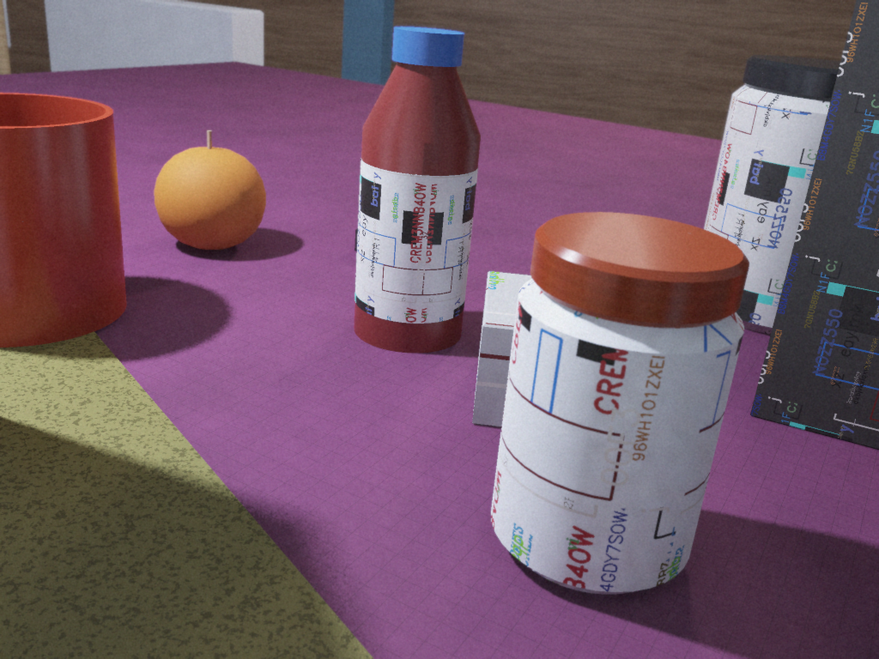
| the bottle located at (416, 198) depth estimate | 36 centimeters |
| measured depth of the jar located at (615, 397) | 21 centimeters |
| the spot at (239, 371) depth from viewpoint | 36 centimeters |
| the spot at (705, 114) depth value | 289 centimeters |
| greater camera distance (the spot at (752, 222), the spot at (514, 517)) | The spot at (752, 222) |
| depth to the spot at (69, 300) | 36 centimeters |
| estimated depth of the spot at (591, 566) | 23 centimeters |
